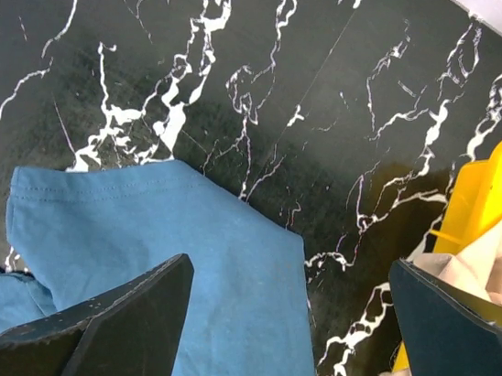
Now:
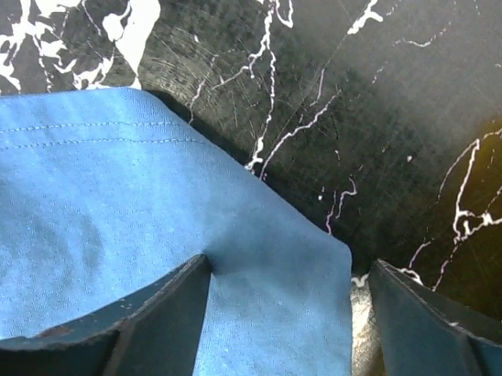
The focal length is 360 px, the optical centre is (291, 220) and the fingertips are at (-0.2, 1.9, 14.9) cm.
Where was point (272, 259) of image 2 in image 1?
[255, 253]
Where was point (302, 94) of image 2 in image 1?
[266, 157]
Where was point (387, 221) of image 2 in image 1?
[319, 225]
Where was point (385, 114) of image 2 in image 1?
[311, 165]
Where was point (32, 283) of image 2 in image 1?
[107, 282]
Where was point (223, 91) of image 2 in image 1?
[221, 159]
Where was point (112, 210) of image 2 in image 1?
[156, 234]
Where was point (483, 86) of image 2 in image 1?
[359, 148]
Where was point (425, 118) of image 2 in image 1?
[332, 166]
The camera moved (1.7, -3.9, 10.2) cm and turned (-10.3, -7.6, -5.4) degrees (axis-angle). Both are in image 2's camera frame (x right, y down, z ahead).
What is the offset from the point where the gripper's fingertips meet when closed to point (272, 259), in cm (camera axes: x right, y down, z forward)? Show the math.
In image 1: (255, 253)
Lens distortion: small
Without the rotation = (255, 253) rotated by (10.3, 7.6, 5.4) degrees = (303, 187)
Disparity in y = 187 - 259 = -72 px
Pixels from centre = 187 - 220 = -33 px
Depth = (focal length · move down - pixels from centre · move ahead) / disparity = (360 · (-3.9) - (-33) · 10.2) / (-72) = (-1404 - (-336.6)) / (-72) = -1067.4 / (-72) = 14.8 cm
Right of the camera = (x - centre x) · depth / focal length = (272 - 291) · 14.8 / 360 = -0.8 cm
Down from the camera = (y - centre y) · depth / focal length = (259 - 220) · 14.8 / 360 = 1.6 cm
Offset = (right, down, depth) - fingertips = (-0.8, 1.6, 14.8) - (-0.2, 1.9, 14.9) = (-0.6, -0.3, -0.1) cm
Between the fingers? yes
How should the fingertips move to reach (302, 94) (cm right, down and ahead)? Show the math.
In image 1: (266, 157)
Lens distortion: small, but the parallax is too slight for a reliable depth
Depth by eye ≈ 13.5 cm
Right of the camera = (x - centre x) · depth / focal length = (302 - 291) · 13.5 / 360 = 0.4 cm
Down from the camera = (y - centre y) · depth / focal length = (94 - 220) · 13.5 / 360 = -4.7 cm
Offset = (right, down, depth) - fingertips = (0.4, -4.7, 13.5) - (-0.2, 1.9, 14.9) = (0.6, -6.6, -1.4) cm
Between the fingers? no
